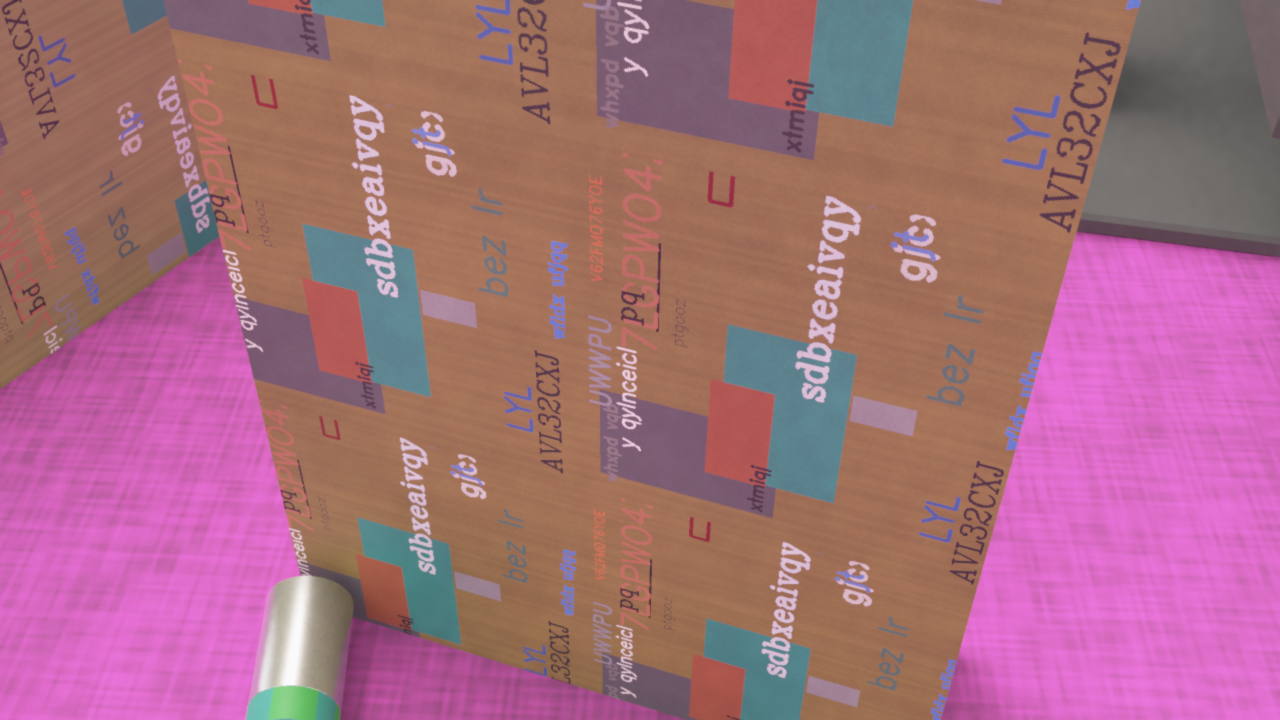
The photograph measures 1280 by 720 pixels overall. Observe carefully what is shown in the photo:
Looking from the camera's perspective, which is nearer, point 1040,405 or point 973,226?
point 973,226

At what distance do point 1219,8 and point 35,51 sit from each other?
0.559m

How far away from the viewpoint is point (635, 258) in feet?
0.996

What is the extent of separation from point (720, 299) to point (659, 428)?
4.6cm

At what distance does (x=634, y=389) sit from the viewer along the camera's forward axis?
0.330 meters

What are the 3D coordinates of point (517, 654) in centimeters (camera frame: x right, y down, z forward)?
(-3.7, 8.8, 42.1)

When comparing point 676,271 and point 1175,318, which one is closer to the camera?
point 676,271

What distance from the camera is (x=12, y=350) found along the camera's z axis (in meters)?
0.510

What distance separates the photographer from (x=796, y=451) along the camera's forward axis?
0.325 metres

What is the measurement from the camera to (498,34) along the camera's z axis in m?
0.278

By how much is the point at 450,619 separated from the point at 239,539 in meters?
0.088

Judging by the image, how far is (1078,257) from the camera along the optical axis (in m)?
0.579

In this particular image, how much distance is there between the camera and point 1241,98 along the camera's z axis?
2.139ft

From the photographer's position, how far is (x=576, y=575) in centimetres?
38.5

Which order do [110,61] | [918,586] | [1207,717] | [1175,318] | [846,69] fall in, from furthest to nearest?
[1175,318] → [110,61] → [1207,717] → [918,586] → [846,69]

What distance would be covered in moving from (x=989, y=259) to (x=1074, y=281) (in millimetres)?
313

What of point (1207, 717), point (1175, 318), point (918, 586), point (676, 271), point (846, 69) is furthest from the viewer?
point (1175, 318)

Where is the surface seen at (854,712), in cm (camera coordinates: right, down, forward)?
(5.8, 9.6, 38.3)

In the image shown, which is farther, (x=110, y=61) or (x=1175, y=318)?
(x=1175, y=318)

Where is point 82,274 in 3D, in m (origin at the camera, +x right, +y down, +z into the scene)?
(-0.208, -0.032, 0.525)

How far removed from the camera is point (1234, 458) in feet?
1.624

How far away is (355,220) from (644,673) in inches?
6.33

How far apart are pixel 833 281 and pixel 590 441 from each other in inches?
3.38
